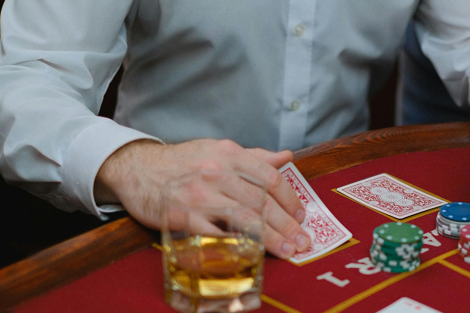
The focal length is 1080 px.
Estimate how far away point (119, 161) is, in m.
0.83
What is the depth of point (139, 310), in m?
0.72
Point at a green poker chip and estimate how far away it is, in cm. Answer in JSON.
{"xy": [398, 233], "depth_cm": 78.2}
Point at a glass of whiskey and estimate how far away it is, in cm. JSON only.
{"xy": [213, 243], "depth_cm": 74.2}
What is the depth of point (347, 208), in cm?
88.0
